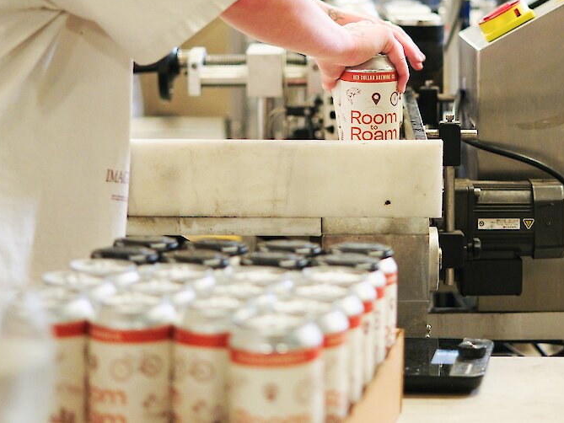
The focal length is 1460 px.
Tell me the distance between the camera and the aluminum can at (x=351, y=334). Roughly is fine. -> About 1.0 m
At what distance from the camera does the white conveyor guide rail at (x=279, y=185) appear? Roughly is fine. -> About 1.4 m
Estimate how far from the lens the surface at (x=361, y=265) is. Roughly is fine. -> About 1.1 m
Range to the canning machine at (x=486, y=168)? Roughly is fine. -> About 1.6 m
